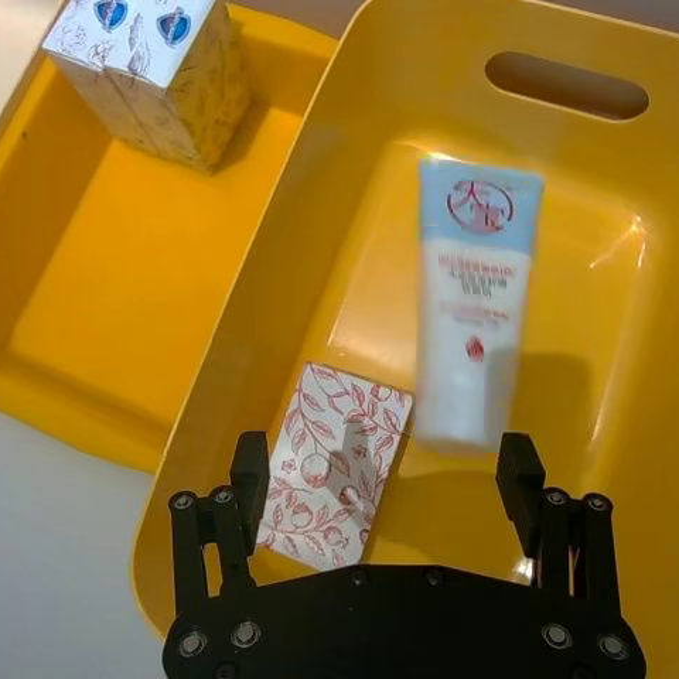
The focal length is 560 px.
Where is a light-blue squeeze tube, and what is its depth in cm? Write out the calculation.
Location: (474, 302)
Edge pixels: (476, 451), (481, 165)
Size in pixels = sqrt((481 - 476)**2 + (451 - 165)**2) = 286 px
Actual size ~ 14.0 cm
Depth = focal length * actual size / size in pixels = 560 * 14.0 / 286 = 27.4 cm
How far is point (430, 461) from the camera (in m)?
0.319
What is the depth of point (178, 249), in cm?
36.1
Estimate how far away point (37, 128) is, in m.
0.314
